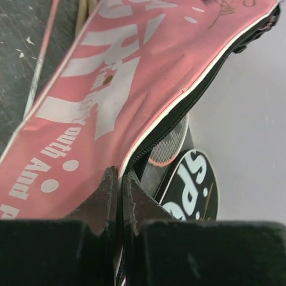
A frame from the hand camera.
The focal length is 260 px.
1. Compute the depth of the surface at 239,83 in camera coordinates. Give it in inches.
about 23.1 inches
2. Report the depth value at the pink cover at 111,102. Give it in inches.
about 7.5 inches
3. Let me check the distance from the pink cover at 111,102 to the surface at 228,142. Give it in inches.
about 20.5 inches
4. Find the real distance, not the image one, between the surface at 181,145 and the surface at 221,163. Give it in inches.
about 5.7 inches
